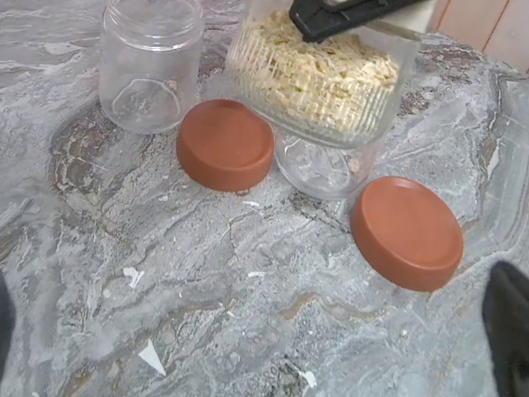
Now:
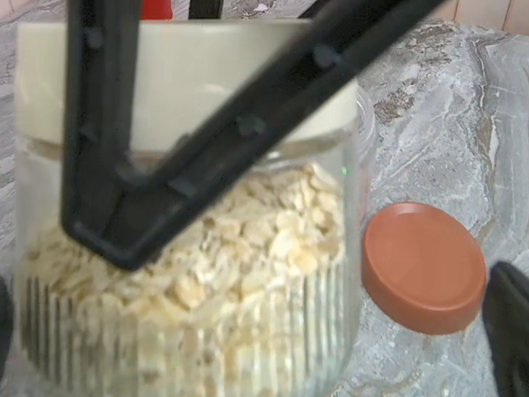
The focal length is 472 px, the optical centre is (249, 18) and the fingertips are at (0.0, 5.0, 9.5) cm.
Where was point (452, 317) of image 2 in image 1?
[423, 276]
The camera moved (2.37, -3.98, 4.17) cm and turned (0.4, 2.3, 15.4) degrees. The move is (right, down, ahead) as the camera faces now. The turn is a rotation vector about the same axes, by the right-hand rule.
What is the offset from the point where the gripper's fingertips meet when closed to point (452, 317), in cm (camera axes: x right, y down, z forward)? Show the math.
In image 1: (423, 276)
Lens distortion: small
With the camera's turn undone = (423, 276) rotated by (-0.4, -2.3, -15.4) degrees = (464, 224)
Shift in y = 224 - 317 = -93 px
Pixels from centre = 224 - 18 = 206 px
Depth = (focal length * move down - pixels from centre * move ahead) / shift = (472 * (-3.98) - 206 * 4.17) / (-93) = (-1878.56 - 859.02) / (-93) = -2737.58 / (-93) = 29.4 cm
Right of the camera: about 12.7 cm
Down from the camera: about 17.4 cm
From the fingertips = (right, down, depth) - fingertips = (12.7, 17.4, 29.4) - (0.0, 5.0, 9.5) = (12.7, 12.4, 19.9) cm
Between the fingers? no
